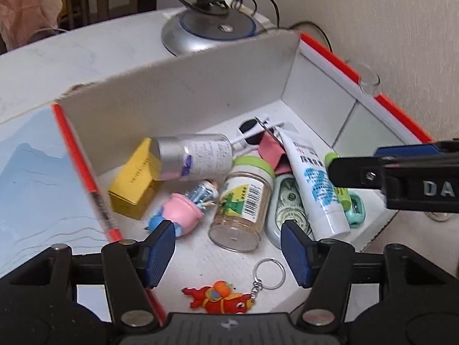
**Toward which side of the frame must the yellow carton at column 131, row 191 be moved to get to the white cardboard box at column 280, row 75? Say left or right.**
right

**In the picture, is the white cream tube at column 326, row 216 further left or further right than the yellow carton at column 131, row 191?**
right

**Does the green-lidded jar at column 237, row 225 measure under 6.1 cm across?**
yes

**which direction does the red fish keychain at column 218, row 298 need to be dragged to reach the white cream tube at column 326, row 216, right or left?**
right

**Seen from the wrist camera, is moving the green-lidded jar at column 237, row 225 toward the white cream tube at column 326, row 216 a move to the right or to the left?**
right

